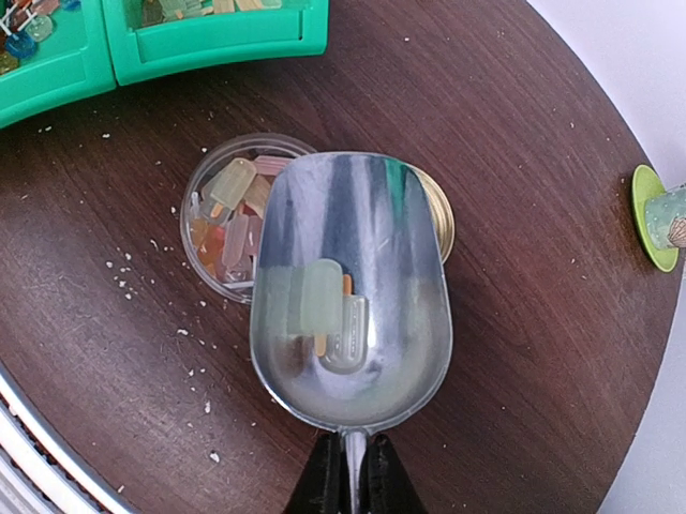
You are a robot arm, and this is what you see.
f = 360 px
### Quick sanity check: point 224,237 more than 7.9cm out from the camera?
yes

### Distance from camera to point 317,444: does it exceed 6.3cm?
yes

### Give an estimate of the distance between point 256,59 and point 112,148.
It's about 11.5cm.

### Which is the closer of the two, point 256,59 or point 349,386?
The nearer one is point 349,386.

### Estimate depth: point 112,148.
About 20.0cm.

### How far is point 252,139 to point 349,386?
Looks like 13.2cm.

